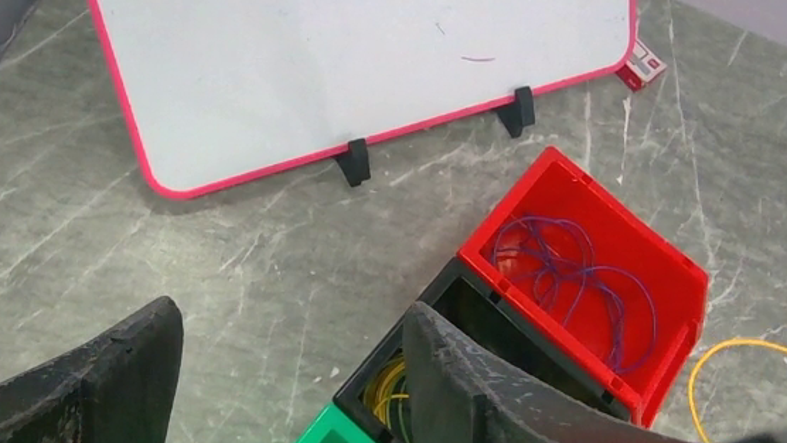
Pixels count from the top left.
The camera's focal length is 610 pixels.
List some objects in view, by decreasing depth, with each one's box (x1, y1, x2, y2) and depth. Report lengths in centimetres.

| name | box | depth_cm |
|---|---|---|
| small red box | [616, 38, 667, 91] | 56.8 |
| black plastic stand | [495, 86, 535, 139] | 49.5 |
| black plastic stand | [334, 139, 371, 187] | 44.8 |
| red plastic bin | [459, 147, 709, 427] | 44.4 |
| yellow cable | [364, 355, 408, 430] | 39.7 |

